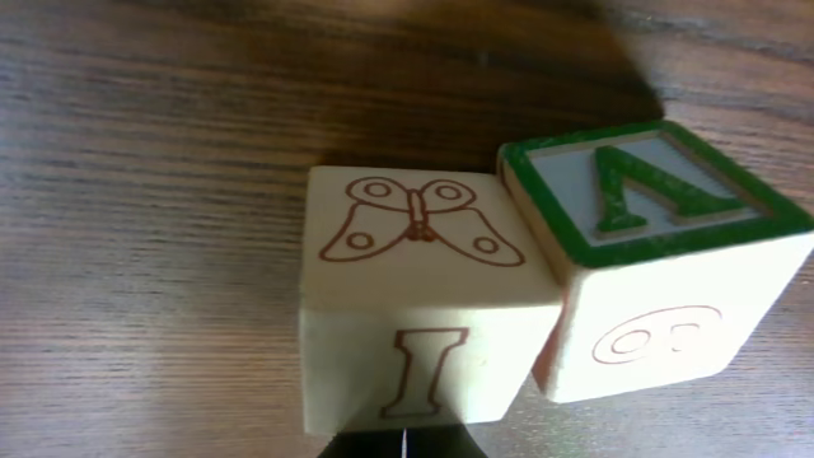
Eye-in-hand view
Determine if the pale block at <430, 303> sits right or left of the green block at <642, 196> in the picture.
left
Should the green block at <642, 196> go down or up in the frame in order to reach the pale block at <430, 303>?
down
Does the pale block at <430, 303> measure under 4.5 centimeters across? (yes/no)
yes
